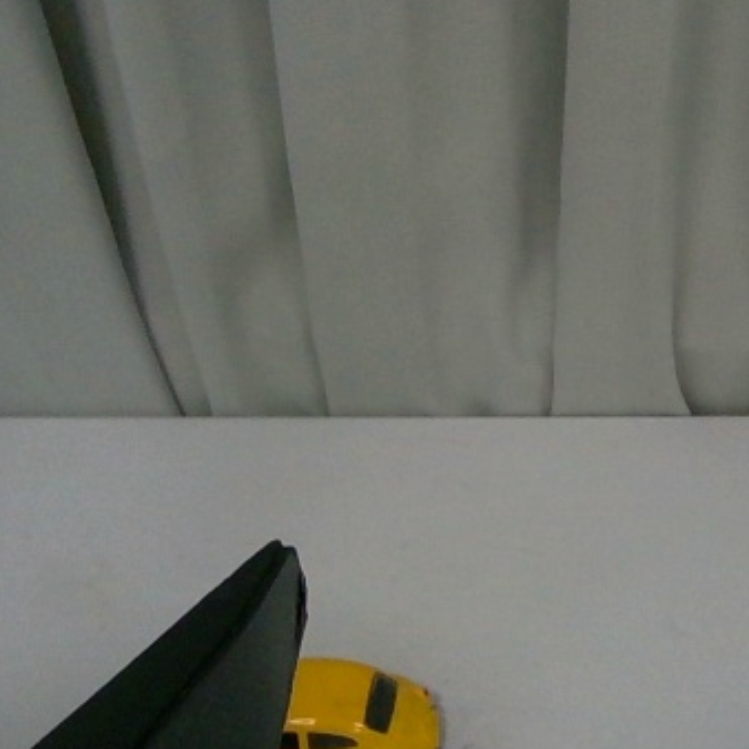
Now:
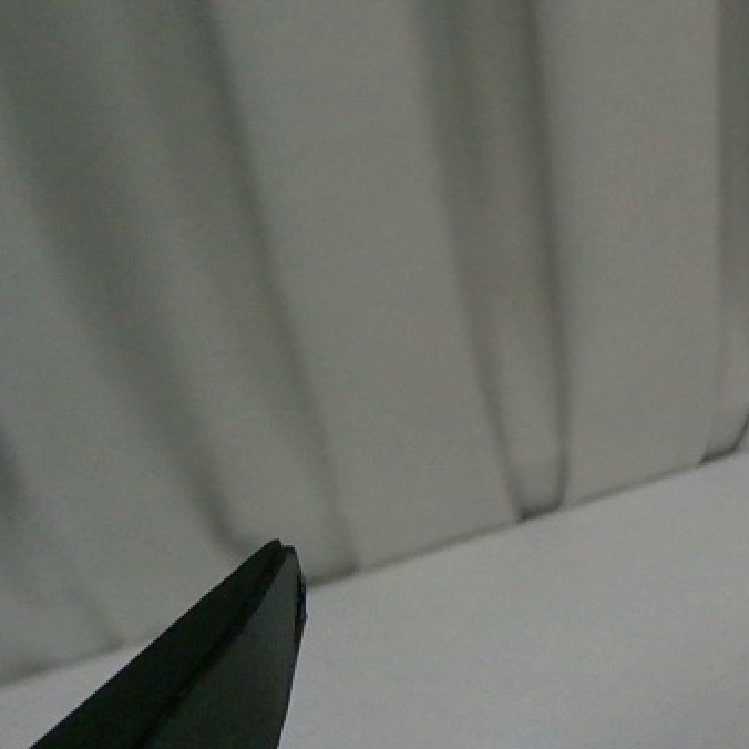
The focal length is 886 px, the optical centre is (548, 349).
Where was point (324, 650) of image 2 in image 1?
[728, 465]
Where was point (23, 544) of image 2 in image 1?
[525, 303]
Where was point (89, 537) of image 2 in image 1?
[578, 311]
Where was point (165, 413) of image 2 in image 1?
[676, 221]
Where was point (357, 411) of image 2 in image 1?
out of view
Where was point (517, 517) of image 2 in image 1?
out of view
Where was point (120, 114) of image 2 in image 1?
out of view
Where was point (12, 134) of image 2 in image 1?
out of view
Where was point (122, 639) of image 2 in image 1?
[558, 410]
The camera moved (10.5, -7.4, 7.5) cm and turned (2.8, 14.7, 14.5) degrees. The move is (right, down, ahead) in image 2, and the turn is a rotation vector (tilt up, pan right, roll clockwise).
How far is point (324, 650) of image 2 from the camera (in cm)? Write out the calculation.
Same point in image 1: (728, 465)
Lens distortion: small
With the camera's turn undone = (728, 465) rotated by (-2.8, -14.7, -14.5) degrees = (529, 486)
Shift in x = 529 - 324 = 205 px
Pixels from centre = 529 - 548 = -19 px
Depth = (focal length · move right - pixels from centre · move ahead) / shift = (886 · 10.5 - (-19) · 7.5) / 205 = (9303 - (-142.5)) / 205 = 9445.5 / 205 = 46.1 cm
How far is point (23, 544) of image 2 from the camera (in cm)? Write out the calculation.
Same point in image 1: (525, 303)
Lens distortion: small
With the camera's turn undone = (525, 303) rotated by (-2.8, -14.7, -14.5) degrees = (288, 382)
Shift in x = 288 - 23 = 265 px
Pixels from centre = 288 - 548 = -260 px
Depth = (focal length · move right - pixels from centre · move ahead) / shift = (886 · 10.5 - (-260) · 7.5) / 265 = (9303 - (-1950)) / 265 = 11253 / 265 = 42.5 cm
